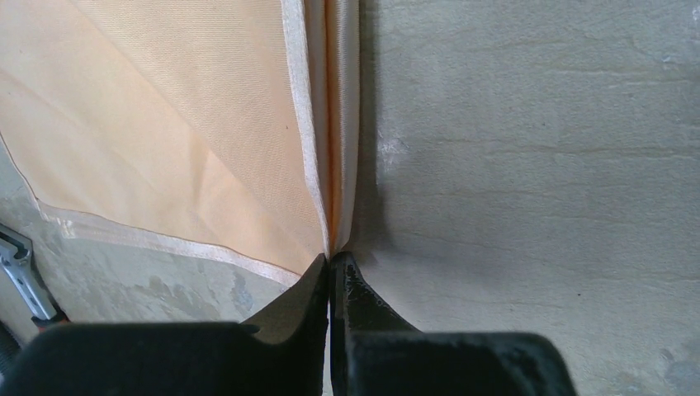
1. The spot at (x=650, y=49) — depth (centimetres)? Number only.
9.5
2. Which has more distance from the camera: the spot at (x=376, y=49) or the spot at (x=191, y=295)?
spot at (x=191, y=295)
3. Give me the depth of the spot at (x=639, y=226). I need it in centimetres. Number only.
11.4
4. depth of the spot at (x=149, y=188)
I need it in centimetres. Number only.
19.6
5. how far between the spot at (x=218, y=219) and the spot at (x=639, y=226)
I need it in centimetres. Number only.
18.0
